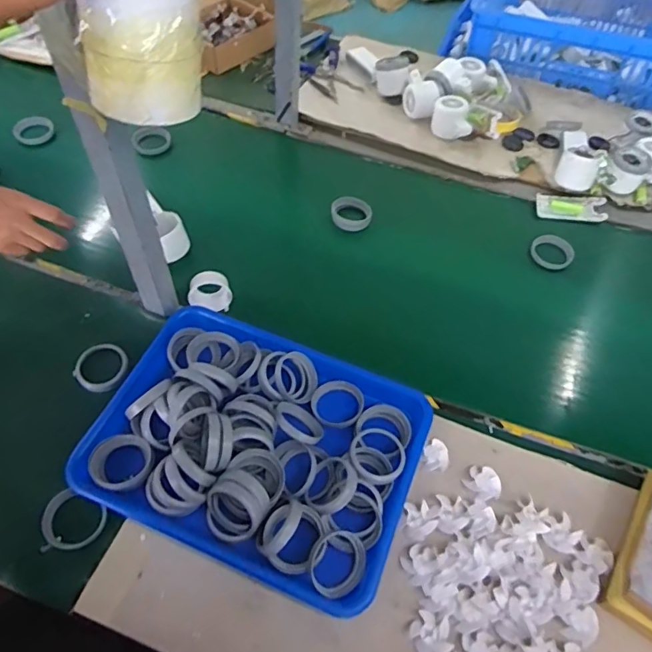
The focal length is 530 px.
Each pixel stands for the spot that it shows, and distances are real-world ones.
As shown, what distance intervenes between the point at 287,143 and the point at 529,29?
542 millimetres

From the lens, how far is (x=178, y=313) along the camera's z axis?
664 mm

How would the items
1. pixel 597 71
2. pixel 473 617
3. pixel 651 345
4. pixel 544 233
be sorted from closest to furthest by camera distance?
pixel 473 617
pixel 651 345
pixel 544 233
pixel 597 71

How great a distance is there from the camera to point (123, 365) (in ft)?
2.126

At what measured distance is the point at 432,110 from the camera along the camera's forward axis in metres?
0.943

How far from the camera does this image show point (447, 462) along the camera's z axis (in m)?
0.588

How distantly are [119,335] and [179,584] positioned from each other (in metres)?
0.405

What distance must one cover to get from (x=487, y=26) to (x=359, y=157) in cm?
43.4

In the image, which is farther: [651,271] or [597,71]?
[597,71]

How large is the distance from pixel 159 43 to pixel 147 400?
35.2cm

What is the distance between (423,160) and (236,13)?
52.9 centimetres

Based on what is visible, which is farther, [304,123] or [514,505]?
[304,123]

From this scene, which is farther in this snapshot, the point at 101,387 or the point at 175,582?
the point at 101,387

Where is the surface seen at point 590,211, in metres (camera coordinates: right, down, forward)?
(0.427, -0.185, 0.853)

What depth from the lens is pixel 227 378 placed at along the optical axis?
0.602 meters

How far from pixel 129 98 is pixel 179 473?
1.165 ft

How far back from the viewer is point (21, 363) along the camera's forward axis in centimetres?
77.6

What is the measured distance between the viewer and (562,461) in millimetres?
610

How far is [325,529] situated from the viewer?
527 mm

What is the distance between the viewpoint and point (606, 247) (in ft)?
2.694

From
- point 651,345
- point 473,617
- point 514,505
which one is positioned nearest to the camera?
point 473,617

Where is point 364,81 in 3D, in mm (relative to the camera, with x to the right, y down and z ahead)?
(75, -475, 1026)

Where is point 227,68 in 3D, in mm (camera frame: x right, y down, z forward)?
(-194, -505, 1033)
